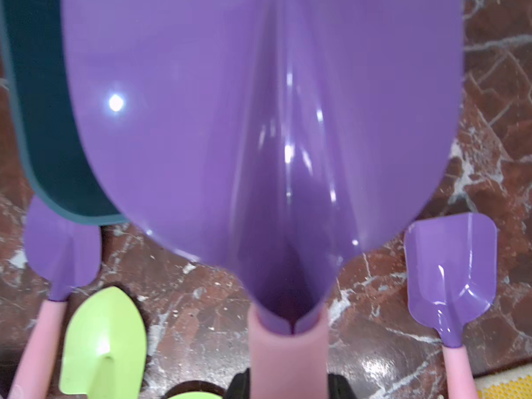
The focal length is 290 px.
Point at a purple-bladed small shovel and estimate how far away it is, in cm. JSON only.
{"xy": [452, 244], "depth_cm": 23.0}
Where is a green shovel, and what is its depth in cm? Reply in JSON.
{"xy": [103, 364], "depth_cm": 26.9}
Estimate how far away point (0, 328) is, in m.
0.276
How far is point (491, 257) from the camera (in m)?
0.227
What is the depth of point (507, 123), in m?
0.241
